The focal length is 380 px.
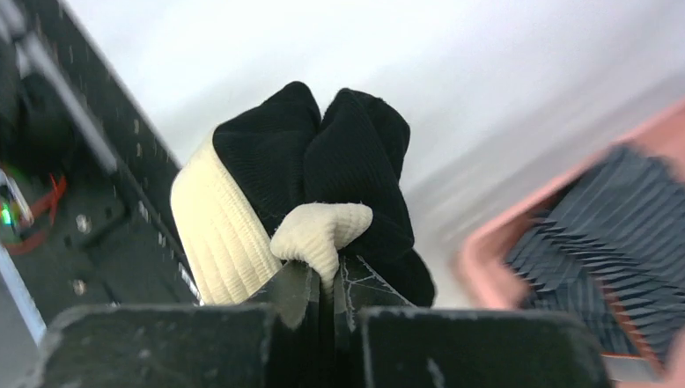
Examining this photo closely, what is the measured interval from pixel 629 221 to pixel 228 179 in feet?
0.78

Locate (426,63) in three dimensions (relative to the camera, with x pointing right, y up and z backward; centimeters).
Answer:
(8.2, 12.7, -37.2)

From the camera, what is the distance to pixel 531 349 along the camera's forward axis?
0.03 meters

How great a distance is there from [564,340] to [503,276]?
29.9 cm

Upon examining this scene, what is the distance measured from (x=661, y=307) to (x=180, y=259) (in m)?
0.35

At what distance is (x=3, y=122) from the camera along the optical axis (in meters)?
0.24

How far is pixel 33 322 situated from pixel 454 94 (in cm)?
41.7

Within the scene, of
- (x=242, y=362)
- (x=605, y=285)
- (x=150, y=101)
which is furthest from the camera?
(x=150, y=101)

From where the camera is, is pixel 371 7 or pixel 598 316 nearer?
pixel 598 316

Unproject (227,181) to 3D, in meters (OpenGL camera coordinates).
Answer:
(-0.044, 0.005, -0.146)

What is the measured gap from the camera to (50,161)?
0.32 metres

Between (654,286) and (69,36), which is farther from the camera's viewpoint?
(69,36)

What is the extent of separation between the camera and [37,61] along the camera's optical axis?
0.38 meters

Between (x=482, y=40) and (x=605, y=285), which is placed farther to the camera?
(x=482, y=40)

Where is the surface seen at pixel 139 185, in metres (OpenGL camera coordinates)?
(-0.186, 0.008, -0.342)

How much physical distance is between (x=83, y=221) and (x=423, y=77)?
0.34m

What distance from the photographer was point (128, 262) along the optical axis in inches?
12.51

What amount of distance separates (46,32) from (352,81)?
335 millimetres

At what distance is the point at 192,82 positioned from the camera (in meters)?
0.37

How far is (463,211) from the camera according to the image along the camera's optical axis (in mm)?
330

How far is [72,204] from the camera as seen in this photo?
0.33m

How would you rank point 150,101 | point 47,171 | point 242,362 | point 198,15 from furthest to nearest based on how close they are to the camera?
point 198,15, point 150,101, point 47,171, point 242,362

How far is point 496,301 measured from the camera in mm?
233
